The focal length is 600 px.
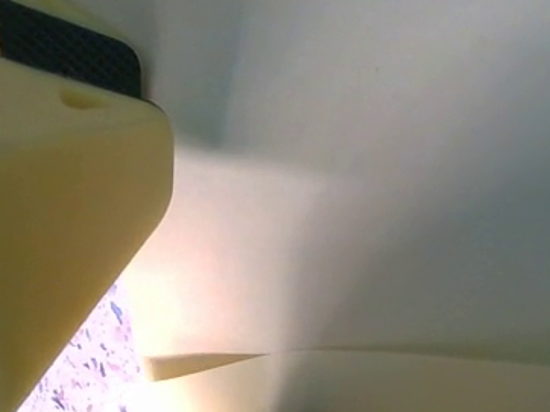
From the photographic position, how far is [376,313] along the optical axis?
0.268ft

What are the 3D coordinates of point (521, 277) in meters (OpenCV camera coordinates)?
(0.029, 0.008, 0.070)

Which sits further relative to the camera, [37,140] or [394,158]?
[394,158]

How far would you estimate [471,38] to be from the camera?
0.069m

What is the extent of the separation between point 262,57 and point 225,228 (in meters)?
0.027

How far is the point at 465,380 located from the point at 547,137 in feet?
0.106

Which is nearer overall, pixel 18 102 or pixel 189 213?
pixel 18 102

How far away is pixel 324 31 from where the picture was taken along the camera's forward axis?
79 millimetres

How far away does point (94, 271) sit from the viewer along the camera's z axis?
2.71 inches

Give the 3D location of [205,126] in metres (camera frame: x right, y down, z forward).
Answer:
(-0.011, -0.012, 0.093)

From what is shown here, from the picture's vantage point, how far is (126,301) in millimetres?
110

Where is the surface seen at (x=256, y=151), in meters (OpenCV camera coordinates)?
(-0.003, -0.008, 0.088)

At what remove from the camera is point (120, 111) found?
0.071m

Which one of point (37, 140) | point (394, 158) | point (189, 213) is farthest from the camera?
point (189, 213)

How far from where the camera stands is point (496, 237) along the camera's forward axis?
2.79 inches

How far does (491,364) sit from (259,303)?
35 millimetres

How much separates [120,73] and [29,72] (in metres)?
0.028

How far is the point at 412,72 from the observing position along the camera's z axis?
0.241ft

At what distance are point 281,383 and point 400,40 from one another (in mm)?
54

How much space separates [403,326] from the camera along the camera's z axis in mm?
80

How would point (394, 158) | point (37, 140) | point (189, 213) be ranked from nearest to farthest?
point (37, 140)
point (394, 158)
point (189, 213)

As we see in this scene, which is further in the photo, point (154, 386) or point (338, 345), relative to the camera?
point (154, 386)

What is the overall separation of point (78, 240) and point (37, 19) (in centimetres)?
3.5
